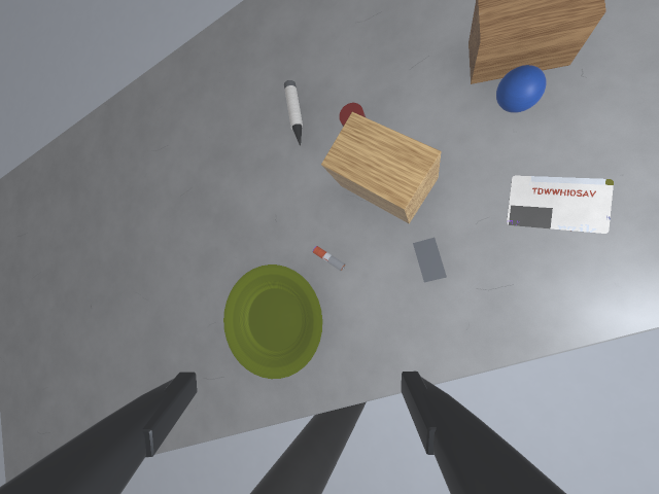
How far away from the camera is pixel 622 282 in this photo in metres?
0.269

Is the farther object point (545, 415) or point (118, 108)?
point (545, 415)

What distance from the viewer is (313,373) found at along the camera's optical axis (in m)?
0.355

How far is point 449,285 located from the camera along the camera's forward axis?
0.316 metres

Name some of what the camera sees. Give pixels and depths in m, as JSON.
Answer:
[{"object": "plate", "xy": [273, 321], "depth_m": 0.376}, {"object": "block", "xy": [429, 259], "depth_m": 0.312}, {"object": "ball", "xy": [521, 89], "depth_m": 0.277}, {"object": "card", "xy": [560, 203], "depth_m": 0.290}, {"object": "marker", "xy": [293, 108], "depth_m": 0.385}, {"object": "battery", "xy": [328, 258], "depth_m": 0.353}]

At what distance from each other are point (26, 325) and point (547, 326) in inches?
32.85

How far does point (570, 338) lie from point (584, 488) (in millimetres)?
1149

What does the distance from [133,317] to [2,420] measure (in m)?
0.374

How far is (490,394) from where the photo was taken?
1.058 meters

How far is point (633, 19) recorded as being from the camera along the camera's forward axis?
28.7 cm

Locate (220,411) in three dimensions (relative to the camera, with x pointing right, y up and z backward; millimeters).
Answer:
(-148, -224, -391)

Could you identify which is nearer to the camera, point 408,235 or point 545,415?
point 408,235

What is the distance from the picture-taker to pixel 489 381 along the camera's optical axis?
106.3 cm

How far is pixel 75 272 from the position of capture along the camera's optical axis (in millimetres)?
515

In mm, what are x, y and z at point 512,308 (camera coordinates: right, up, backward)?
(188, -63, -295)

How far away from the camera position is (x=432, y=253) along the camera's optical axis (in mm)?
312

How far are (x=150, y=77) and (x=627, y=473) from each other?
1.679m
